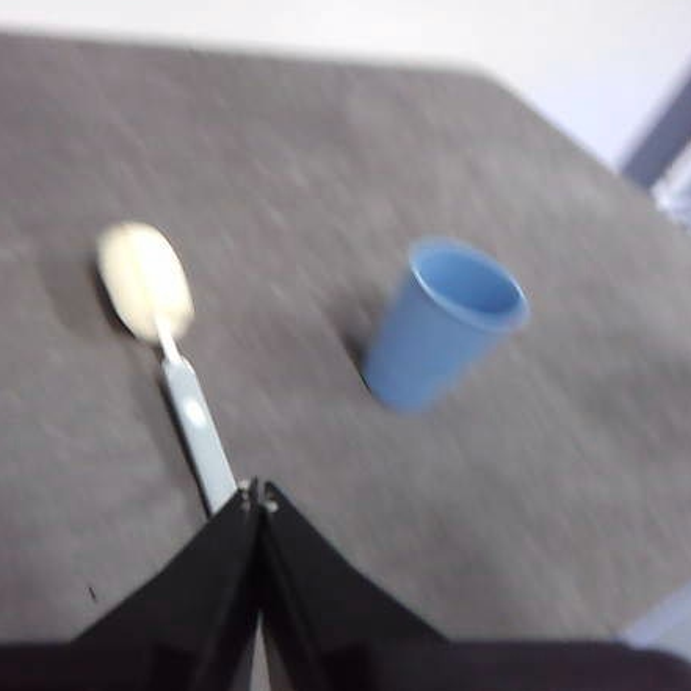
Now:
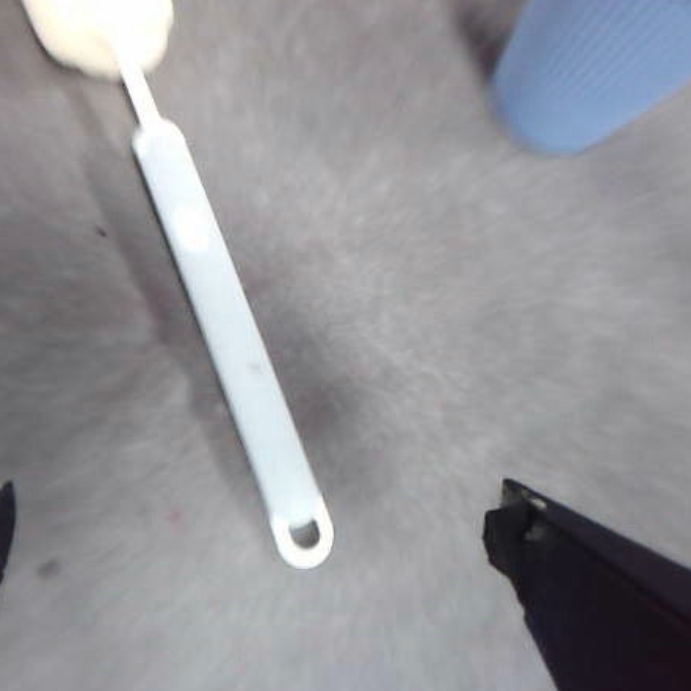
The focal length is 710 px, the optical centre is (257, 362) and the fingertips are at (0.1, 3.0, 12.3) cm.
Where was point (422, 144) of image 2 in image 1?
[324, 396]
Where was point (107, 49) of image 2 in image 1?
[154, 323]
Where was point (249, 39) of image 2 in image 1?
[227, 334]
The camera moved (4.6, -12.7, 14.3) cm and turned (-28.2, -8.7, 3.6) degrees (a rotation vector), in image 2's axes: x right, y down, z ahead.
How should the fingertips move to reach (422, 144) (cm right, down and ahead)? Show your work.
In image 1: (324, 396)
Lens distortion: small
Without the rotation = (324, 396) rotated by (28.2, 8.7, -3.6) degrees = (441, 10)
Parallax in y = 10 - 144 = -134 px
Pixels from centre = 10 - 362 = -352 px
Depth = (focal length * move down - pixels from centre * move ahead) / parallax = (710 * (-12.7) - (-352) * 14.3) / (-134) = (-9017 - (-5033.6)) / (-134) = -3983.4 / (-134) = 29.7 cm
Right of the camera = (x - centre x) * depth / focal length = (422 - 257) * 29.7 / 710 = 6.9 cm
Down from the camera = (y - centre y) * depth / focal length = (144 - 362) * 29.7 / 710 = -9.1 cm
Offset = (right, down, depth) - fingertips = (6.9, -9.1, 29.7) - (0.1, 3.0, 12.3) = (6.8, -12.1, 17.4) cm
Would closing now pinch that exact spot? no
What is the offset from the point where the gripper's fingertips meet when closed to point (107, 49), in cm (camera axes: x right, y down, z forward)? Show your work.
In image 1: (154, 323)
Lens distortion: small
Without the rotation = (154, 323) rotated by (28.2, 8.7, -3.6) degrees = (242, -63)
Parallax in x = 242 - 107 = 135 px
Pixels from centre = 242 - 257 = -15 px
Depth = (focal length * move right - pixels from centre * move ahead) / parallax = (710 * 4.6 - (-15) * 14.3) / 135 = (3266 - (-214.5)) / 135 = 3480.5 / 135 = 25.8 cm
Right of the camera = (x - centre x) * depth / focal length = (107 - 257) * 25.8 / 710 = -5.5 cm
Down from the camera = (y - centre y) * depth / focal length = (49 - 362) * 25.8 / 710 = -11.4 cm
Offset = (right, down, depth) - fingertips = (-5.5, -11.4, 25.8) - (0.1, 3.0, 12.3) = (-5.6, -14.4, 13.5) cm
Would closing now pinch that exact spot? no
